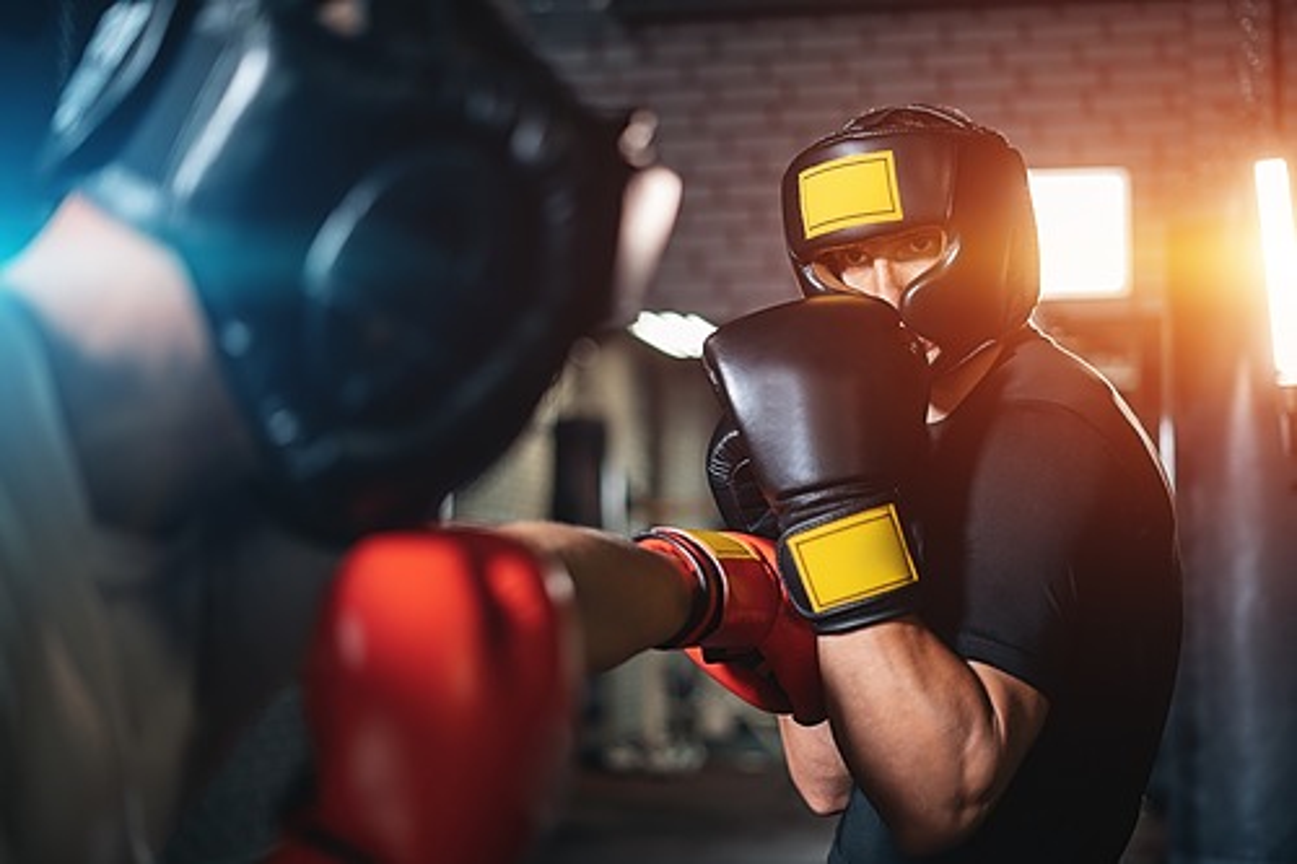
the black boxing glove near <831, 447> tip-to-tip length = 1 ft
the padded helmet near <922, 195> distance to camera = 7 ft
